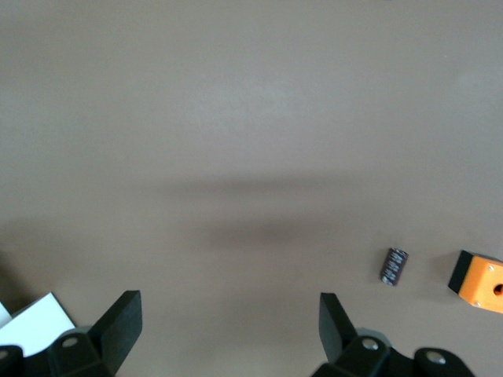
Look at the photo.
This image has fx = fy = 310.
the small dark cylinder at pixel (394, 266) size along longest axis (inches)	2.6
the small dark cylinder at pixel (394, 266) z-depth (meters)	0.532
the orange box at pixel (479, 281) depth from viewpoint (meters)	0.498
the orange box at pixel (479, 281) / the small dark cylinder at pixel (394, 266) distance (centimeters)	13.2
